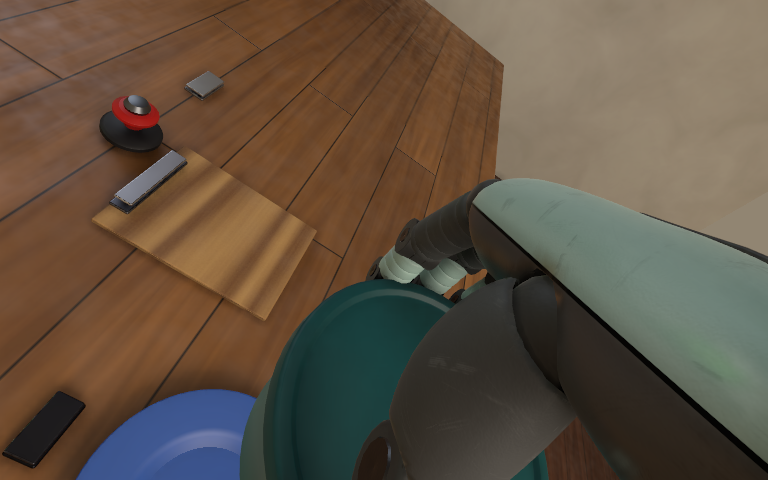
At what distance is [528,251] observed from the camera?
0.275 feet

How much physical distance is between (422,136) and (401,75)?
0.224 metres

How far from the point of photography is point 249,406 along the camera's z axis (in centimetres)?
39.0

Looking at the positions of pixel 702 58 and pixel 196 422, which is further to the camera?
pixel 702 58

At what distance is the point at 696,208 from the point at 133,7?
3578 millimetres

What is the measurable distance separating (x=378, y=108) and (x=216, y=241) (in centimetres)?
51.8

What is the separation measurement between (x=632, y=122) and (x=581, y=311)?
3.272m

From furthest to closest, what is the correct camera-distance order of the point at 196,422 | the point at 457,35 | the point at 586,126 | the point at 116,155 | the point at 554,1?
the point at 586,126, the point at 554,1, the point at 457,35, the point at 116,155, the point at 196,422

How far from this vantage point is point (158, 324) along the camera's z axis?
0.405 meters

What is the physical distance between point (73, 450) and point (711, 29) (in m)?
3.229

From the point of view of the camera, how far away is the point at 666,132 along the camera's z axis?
279.3cm

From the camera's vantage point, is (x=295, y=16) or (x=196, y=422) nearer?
(x=196, y=422)

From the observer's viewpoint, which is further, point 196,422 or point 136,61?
point 136,61

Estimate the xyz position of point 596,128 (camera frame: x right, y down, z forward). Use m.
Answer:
(1.440, -0.756, 2.883)

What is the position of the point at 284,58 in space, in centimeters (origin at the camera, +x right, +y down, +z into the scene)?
(-18.7, -34.1, 80.0)

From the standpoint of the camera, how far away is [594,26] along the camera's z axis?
99.16 inches

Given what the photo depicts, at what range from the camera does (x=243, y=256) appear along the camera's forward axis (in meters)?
0.493

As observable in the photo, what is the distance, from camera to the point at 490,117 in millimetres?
1212

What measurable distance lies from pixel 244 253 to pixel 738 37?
3.090m

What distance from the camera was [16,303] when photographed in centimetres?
35.4

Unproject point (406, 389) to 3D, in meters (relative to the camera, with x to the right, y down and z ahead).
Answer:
(0.004, 0.030, 0.084)

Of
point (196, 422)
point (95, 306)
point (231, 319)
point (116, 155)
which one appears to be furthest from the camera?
point (116, 155)

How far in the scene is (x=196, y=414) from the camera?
36.4cm
